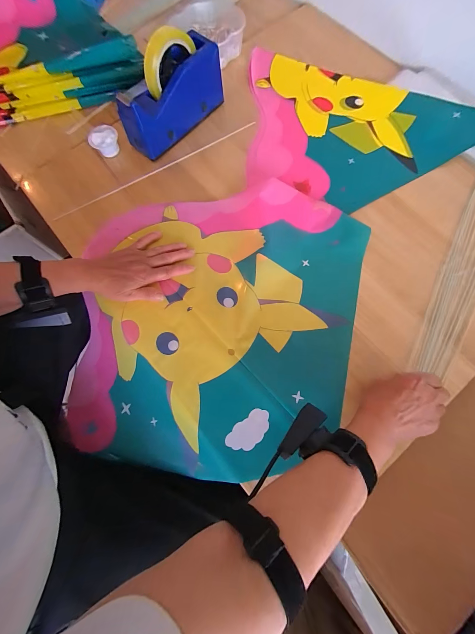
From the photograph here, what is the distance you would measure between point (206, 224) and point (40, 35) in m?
0.670

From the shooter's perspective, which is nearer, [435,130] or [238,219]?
[238,219]

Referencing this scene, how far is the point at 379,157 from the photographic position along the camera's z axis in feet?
1.593

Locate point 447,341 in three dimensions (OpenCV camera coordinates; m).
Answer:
(0.325, 0.038, 0.394)

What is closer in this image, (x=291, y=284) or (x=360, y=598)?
(x=291, y=284)

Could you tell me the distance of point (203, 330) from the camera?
15.89 inches

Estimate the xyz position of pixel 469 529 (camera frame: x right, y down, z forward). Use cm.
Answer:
(30.8, 28.3, 33.7)

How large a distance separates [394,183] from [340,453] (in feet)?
1.559

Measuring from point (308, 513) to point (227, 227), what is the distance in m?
0.405

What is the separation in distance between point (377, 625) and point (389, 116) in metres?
1.196

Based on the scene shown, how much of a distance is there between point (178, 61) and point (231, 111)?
0.419ft

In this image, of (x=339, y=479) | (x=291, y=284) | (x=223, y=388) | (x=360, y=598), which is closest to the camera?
(x=339, y=479)

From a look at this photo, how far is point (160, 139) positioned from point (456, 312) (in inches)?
23.58

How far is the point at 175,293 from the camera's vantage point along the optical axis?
41.8 cm

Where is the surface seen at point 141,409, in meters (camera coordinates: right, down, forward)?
(-0.159, 0.154, 0.422)

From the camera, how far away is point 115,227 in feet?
1.497

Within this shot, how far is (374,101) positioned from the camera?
51.6 cm

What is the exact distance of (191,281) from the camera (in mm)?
426

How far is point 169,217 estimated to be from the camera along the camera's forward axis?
46.1 centimetres

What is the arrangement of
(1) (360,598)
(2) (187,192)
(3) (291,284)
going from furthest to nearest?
1. (1) (360,598)
2. (2) (187,192)
3. (3) (291,284)

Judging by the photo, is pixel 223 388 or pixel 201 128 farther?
pixel 201 128

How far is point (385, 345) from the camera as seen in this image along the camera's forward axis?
39.4cm

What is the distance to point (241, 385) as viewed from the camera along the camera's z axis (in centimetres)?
38.0
